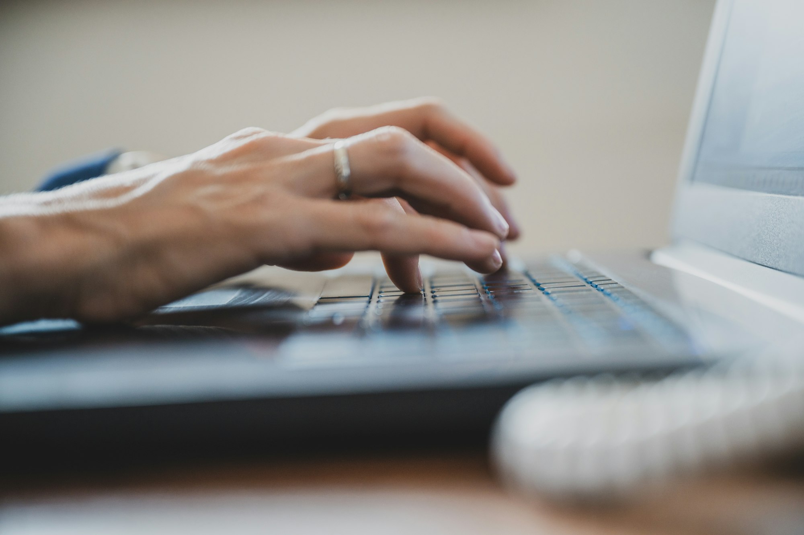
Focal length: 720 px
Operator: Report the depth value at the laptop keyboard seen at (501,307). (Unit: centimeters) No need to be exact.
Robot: roughly 23 cm
